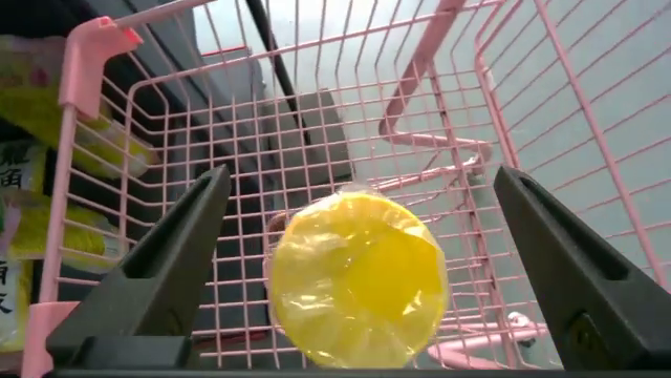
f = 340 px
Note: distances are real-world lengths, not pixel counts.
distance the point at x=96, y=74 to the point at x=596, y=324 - 35.5 centimeters
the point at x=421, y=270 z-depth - 13.8 centimeters
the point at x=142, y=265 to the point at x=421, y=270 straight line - 10.0 centimeters
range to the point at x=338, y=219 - 14.1 centimeters
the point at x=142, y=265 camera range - 8.1 centimeters
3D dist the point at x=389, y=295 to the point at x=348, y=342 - 2.3 centimeters
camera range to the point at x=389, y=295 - 13.4 centimeters
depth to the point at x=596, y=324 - 7.1 centimeters
